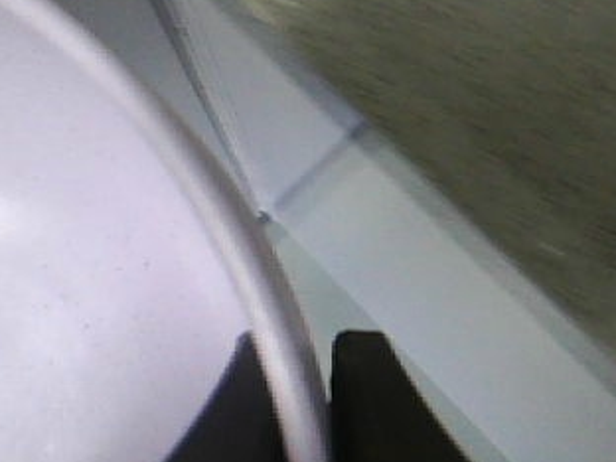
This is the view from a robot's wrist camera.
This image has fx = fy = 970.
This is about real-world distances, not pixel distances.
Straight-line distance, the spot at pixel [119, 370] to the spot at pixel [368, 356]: 6 centimeters.
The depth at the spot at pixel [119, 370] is 15 centimeters.
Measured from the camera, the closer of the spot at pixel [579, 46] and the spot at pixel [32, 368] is the spot at pixel [32, 368].
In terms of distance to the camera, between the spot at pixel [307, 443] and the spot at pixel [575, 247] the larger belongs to the spot at pixel [575, 247].
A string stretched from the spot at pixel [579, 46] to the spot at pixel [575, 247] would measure 8 centimeters.
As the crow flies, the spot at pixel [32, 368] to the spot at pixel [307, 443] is 8 centimeters.
